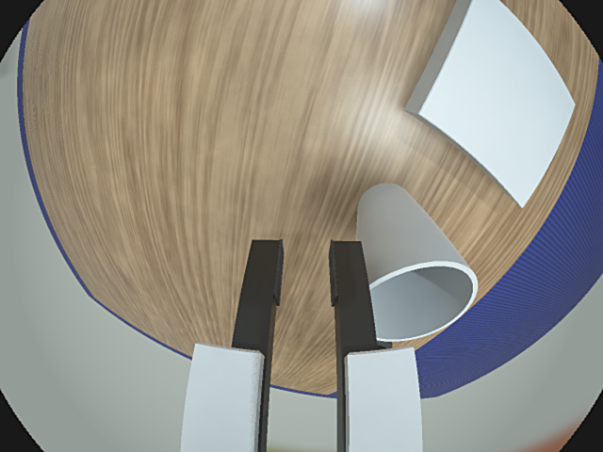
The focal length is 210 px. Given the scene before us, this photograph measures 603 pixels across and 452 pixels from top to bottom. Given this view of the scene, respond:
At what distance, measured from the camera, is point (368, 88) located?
13.7cm

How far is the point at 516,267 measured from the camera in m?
0.92

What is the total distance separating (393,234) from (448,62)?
123mm

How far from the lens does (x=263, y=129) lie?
170 millimetres

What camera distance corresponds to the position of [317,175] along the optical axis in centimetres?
18.8

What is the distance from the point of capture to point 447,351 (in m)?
1.65

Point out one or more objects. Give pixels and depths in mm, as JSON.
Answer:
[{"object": "box", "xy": [482, 103], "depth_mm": 94}, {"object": "cup", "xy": [403, 250], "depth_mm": 95}]

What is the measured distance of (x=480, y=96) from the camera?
3.60 inches

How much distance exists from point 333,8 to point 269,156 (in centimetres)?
14.3

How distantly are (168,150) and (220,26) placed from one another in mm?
138

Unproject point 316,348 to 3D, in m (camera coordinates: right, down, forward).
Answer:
(0.030, 0.256, 0.393)

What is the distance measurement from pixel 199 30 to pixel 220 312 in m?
0.42

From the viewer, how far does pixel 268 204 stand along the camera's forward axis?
21.3cm

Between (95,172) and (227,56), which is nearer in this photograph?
(227,56)

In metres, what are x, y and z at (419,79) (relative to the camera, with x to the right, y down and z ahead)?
(0.094, -0.116, 0.122)

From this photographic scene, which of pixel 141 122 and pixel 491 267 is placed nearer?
pixel 141 122

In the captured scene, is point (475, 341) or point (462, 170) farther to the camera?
point (475, 341)

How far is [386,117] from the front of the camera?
0.15 meters
